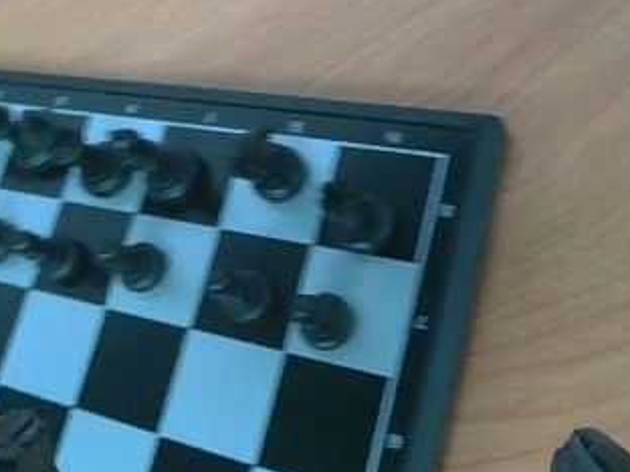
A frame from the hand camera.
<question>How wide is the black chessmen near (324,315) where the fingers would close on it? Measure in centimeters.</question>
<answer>1.6 cm wide.</answer>
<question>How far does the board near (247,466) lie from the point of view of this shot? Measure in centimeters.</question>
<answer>Roughly 21.5 cm.</answer>
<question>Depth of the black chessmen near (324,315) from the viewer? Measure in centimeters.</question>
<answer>21.2 cm or so.</answer>
